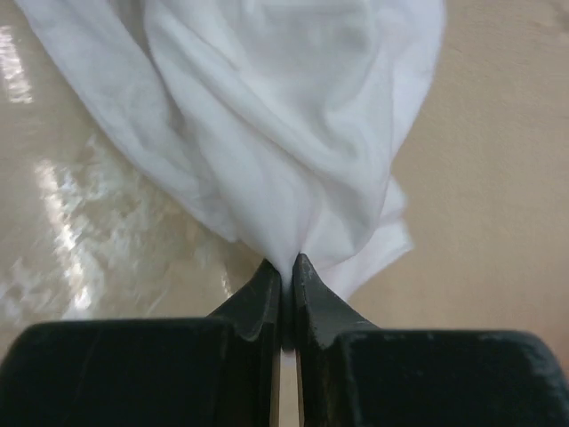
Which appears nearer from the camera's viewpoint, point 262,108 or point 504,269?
point 262,108

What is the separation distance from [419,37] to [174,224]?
0.177m

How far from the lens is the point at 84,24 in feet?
0.541

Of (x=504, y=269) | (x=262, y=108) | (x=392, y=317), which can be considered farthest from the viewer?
(x=504, y=269)

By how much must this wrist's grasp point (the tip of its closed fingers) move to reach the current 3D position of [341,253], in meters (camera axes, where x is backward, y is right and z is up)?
(-0.027, 0.027, 0.001)

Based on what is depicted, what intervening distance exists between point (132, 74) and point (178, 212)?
7.3 centimetres

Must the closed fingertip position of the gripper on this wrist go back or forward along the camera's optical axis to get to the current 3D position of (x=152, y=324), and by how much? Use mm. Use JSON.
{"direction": "back", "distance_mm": 116}

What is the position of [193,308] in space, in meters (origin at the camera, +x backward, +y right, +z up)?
(-0.206, -0.058, -0.053)

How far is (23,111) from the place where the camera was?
164 mm

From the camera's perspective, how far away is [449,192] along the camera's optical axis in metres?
0.248

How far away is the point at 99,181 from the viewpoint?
179 millimetres

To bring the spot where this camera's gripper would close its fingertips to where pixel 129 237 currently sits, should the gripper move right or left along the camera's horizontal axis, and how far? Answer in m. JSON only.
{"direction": "left", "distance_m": 0.086}

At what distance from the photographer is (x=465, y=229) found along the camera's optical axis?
0.258m

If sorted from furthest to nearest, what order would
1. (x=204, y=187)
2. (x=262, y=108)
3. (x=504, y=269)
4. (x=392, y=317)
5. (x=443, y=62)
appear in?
(x=504, y=269) → (x=392, y=317) → (x=443, y=62) → (x=204, y=187) → (x=262, y=108)

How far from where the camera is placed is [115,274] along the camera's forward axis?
7.44 inches

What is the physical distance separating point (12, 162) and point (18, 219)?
2.8 cm

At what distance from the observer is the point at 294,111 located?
0.166 m

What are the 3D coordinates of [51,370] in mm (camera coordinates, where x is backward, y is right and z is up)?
(-31, -21, -13)

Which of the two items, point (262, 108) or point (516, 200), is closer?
point (262, 108)

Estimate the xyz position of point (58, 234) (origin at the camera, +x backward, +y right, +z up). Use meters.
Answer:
(-0.177, -0.119, -0.008)

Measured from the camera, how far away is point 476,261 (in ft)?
0.879

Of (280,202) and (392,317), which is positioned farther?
(392,317)

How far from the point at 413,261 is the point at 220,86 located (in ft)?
0.577

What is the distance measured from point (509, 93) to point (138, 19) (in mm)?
246

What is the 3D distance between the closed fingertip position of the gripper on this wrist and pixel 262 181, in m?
0.037

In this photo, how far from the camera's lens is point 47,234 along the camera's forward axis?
0.176m

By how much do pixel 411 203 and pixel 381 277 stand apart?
2.16 inches
